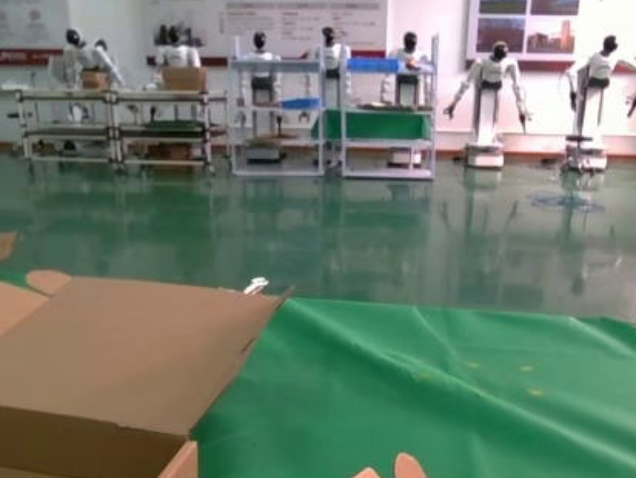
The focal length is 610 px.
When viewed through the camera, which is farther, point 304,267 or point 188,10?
point 188,10

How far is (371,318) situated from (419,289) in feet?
6.945

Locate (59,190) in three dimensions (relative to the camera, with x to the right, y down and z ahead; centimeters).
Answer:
(-196.8, -36.2, 472.9)

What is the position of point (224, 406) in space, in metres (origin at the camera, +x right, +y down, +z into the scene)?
(-0.088, 0.156, 0.558)

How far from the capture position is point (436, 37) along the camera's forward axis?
15.870 feet

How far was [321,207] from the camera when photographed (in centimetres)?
423.7

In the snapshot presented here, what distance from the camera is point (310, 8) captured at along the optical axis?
5.596 m

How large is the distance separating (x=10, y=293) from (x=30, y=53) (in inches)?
243.20

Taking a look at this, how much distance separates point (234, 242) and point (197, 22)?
3.136m

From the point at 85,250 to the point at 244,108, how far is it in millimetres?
2391

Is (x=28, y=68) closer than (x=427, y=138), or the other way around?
(x=427, y=138)

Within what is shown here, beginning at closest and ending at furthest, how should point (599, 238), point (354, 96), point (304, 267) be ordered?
point (304, 267) < point (599, 238) < point (354, 96)

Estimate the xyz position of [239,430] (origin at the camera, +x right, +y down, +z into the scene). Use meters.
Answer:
(-0.068, 0.167, 0.516)

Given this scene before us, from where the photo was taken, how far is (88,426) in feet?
1.456

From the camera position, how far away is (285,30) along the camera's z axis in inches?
223.01

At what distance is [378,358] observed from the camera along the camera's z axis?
633 mm

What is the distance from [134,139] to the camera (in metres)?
5.484

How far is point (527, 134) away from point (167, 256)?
345.6cm

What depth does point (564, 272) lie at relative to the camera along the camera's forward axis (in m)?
3.023

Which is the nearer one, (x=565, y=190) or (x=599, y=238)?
(x=599, y=238)

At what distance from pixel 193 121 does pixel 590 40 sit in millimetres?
3513

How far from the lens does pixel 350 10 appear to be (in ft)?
18.172

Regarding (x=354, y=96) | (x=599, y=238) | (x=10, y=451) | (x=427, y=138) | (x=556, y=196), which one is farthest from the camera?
(x=354, y=96)
